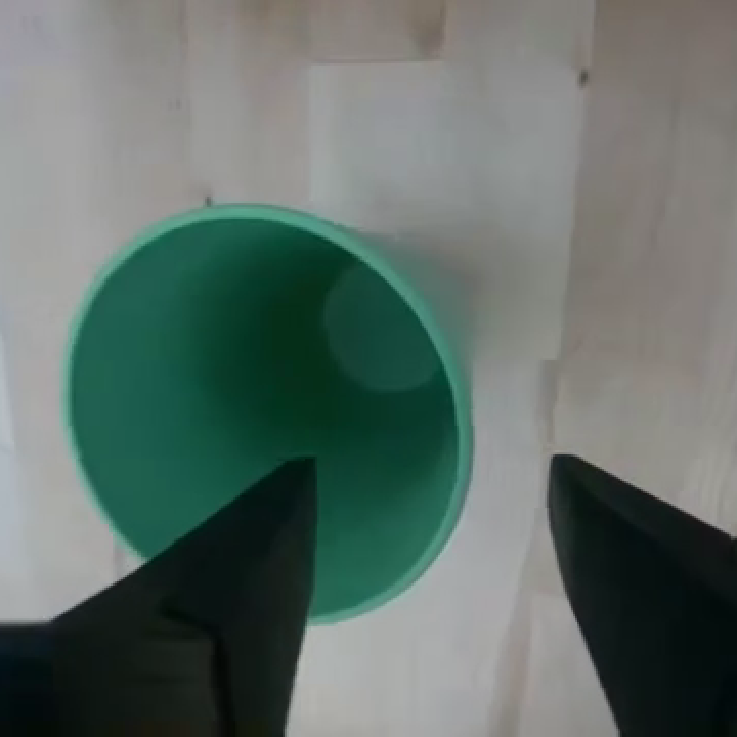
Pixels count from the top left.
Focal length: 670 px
To grab the green cup at (244, 379), do I steer left or right?
left

Along the approach direction, how far must the gripper still advance to reach the green cup at (244, 379)?
about 7.6 centimetres

